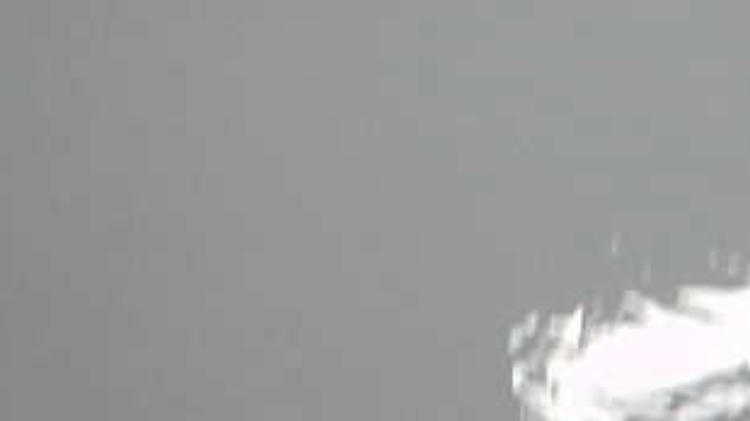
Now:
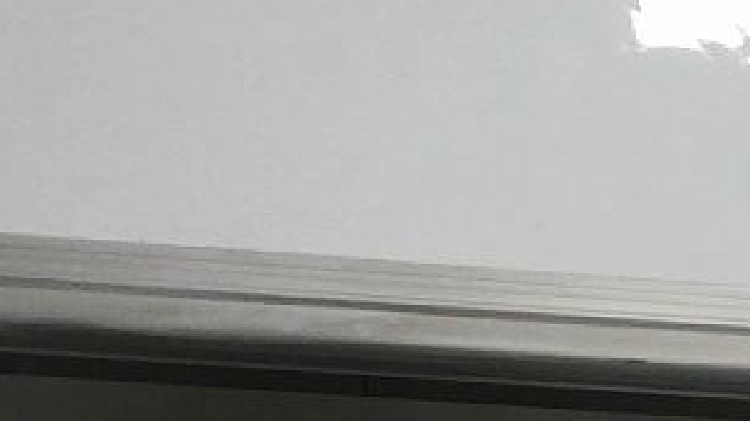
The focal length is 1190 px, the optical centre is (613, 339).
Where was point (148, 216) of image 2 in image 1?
out of view
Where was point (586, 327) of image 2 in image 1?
out of view
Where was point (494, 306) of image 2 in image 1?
out of view
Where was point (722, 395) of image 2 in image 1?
out of view
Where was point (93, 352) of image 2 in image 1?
out of view
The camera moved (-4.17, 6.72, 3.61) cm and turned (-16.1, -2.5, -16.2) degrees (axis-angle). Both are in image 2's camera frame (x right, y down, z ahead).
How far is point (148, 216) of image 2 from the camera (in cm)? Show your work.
Match in image 1: out of view, so can't triangulate
Estimated depth ≈ 24.2 cm
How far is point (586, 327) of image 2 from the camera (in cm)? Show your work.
Match in image 1: out of view, so can't triangulate
Estimated depth ≈ 24.0 cm
